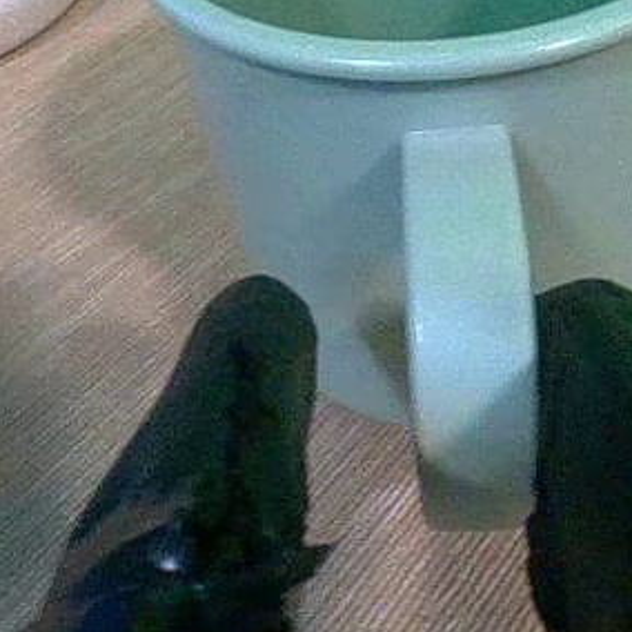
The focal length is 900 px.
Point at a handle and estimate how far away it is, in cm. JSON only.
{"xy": [468, 317], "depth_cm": 8.7}
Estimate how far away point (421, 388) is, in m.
0.086
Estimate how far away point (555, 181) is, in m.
0.107
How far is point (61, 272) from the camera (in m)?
0.198
